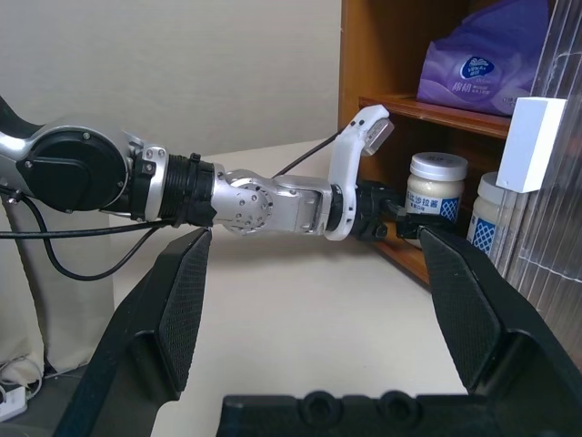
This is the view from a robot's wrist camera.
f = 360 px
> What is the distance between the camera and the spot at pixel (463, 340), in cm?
The spot at pixel (463, 340) sits about 7.9cm away.
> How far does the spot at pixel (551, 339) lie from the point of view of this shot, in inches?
The spot at pixel (551, 339) sits about 2.5in away.
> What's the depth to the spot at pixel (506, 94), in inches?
About 11.4in from the camera.
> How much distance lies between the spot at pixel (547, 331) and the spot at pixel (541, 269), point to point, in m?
approx 0.224m
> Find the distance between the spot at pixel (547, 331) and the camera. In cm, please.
The camera is 6.5cm from the spot at pixel (547, 331).
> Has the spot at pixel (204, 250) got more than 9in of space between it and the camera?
No
